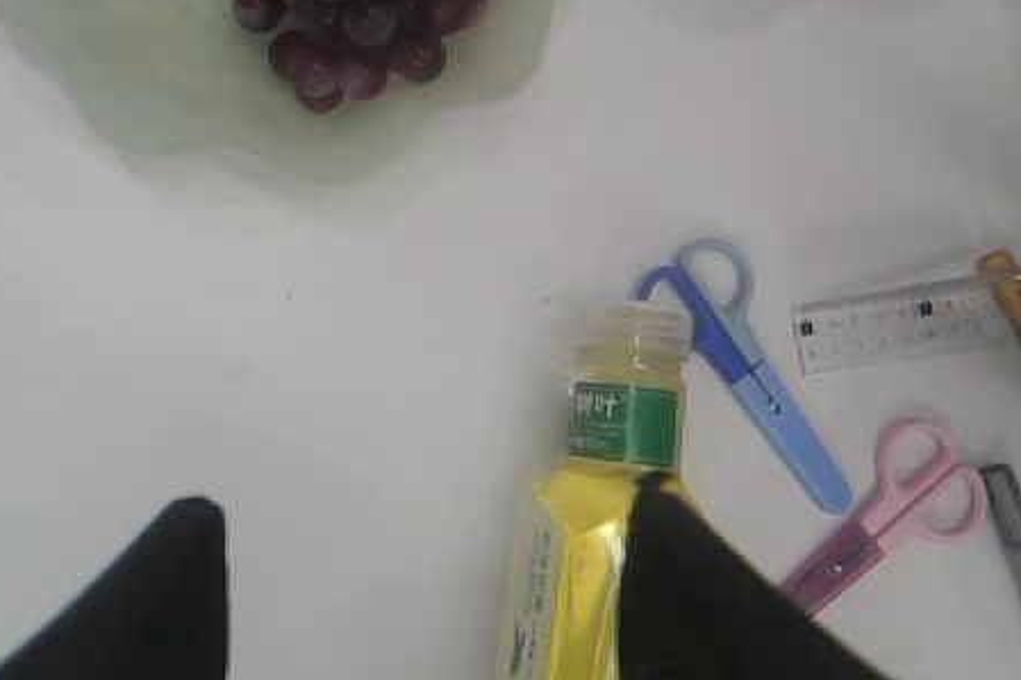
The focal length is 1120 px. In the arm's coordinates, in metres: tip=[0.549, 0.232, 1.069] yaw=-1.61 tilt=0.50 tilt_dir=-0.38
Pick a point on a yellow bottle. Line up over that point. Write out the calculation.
Yellow bottle: at (578, 660)
Going straight down, the gripper lands at: (267, 444)
Gap right in the image ≈ 0.103 m
Gap up in the image ≈ -0.070 m
Image right, in the arm's axes = (cos(yaw), sin(yaw)) = (cos(-1.61), sin(-1.61)) = (-0.039, -0.999)
Image up, in the arm's axes = (-sin(yaw), cos(yaw)) = (0.999, -0.039)
Move = gap right × image right + gap up × image up = 0.103 × (-0.039, -0.999) + (-0.070) × (0.999, -0.039) = (-0.074, -0.100) m
Target = tip + move = (0.549, 0.232) + (-0.074, -0.100) = (0.475, 0.132) m
Distance to move = √((-0.074)² + (-0.100)²) = 0.124 m
Lined up before the move (within 0.02 m)? 0.124 ≥ 0.02, so no
